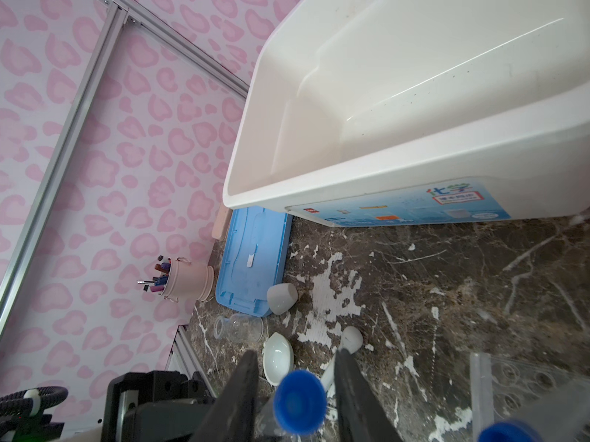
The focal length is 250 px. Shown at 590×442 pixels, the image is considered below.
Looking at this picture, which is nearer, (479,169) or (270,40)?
(479,169)

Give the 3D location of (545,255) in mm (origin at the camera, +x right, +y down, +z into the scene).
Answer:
(202, 26, 201)

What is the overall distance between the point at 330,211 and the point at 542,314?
0.19 metres

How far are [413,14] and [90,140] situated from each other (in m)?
0.72

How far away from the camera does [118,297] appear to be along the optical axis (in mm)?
682

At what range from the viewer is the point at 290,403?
0.237 feet

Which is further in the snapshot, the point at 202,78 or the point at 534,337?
the point at 202,78

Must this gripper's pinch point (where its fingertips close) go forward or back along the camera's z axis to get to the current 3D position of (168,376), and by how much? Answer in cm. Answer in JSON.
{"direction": "forward", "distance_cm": 10.2}

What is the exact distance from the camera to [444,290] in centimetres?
24.8

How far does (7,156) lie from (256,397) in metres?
0.78

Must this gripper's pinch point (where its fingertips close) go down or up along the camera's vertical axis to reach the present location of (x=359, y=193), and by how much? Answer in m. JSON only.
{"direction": "up", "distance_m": 0.072}

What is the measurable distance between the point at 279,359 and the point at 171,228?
53.3 cm

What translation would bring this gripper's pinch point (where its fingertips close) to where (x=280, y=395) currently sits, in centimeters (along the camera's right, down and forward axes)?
(-0.3, -0.2, -2.0)

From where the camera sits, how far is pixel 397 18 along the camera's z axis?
269 millimetres

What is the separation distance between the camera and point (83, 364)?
65.0cm

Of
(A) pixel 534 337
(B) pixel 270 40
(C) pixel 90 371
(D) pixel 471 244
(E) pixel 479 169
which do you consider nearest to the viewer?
(E) pixel 479 169

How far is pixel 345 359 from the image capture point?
3.31 inches

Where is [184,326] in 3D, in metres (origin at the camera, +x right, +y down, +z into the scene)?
(-0.346, 0.310, 0.778)

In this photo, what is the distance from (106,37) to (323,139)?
602 mm

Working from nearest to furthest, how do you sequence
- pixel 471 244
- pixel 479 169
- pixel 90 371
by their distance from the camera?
1. pixel 479 169
2. pixel 471 244
3. pixel 90 371

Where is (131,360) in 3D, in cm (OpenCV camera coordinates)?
(-47.5, 37.8, 71.5)

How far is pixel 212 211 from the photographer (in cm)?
80.9

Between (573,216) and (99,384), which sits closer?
(573,216)

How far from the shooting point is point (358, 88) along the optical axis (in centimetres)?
36.2

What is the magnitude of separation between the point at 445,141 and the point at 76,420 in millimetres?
999

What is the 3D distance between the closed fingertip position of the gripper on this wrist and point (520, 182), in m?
0.16

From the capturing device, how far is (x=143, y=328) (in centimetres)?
72.4
